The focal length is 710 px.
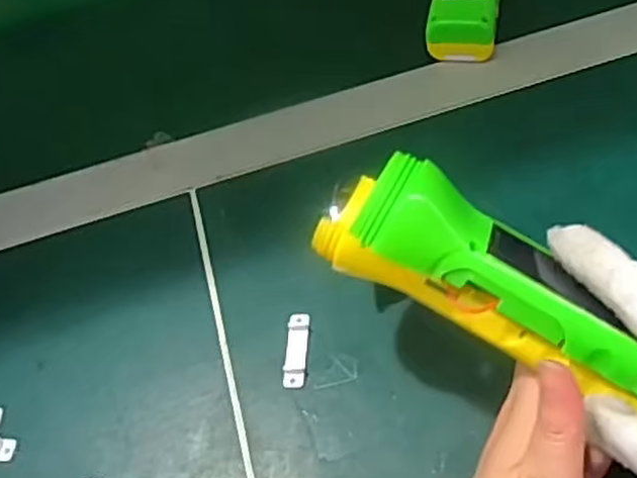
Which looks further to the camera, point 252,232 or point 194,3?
point 194,3

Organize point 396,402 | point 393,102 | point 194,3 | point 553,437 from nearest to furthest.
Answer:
1. point 553,437
2. point 396,402
3. point 393,102
4. point 194,3

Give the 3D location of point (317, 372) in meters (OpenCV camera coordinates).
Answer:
(0.001, 0.063, 0.346)

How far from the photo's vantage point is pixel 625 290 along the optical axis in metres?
0.238

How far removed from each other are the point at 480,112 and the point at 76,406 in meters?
0.269

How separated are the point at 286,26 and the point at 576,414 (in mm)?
434

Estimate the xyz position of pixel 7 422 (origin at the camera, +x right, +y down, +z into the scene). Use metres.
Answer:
(-0.146, 0.086, 0.362)

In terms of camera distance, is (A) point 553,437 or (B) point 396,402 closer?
(A) point 553,437

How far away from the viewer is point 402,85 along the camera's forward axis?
0.431 m

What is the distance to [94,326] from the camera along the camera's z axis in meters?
0.382

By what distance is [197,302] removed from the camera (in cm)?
37.7

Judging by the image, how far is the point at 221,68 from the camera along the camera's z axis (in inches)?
23.28

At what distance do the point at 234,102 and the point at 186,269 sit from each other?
0.843 ft

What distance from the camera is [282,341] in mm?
356

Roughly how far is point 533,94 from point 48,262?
0.967 feet

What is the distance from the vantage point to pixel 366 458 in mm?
321

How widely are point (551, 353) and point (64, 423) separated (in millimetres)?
233

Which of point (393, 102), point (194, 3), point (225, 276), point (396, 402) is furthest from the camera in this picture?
point (194, 3)

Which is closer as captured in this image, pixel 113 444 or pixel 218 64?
pixel 113 444

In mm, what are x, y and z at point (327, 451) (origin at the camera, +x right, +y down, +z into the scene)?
(5, 95, 326)

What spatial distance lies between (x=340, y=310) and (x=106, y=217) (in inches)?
5.96

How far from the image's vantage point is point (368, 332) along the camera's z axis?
1.153 ft

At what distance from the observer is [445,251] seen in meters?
0.243
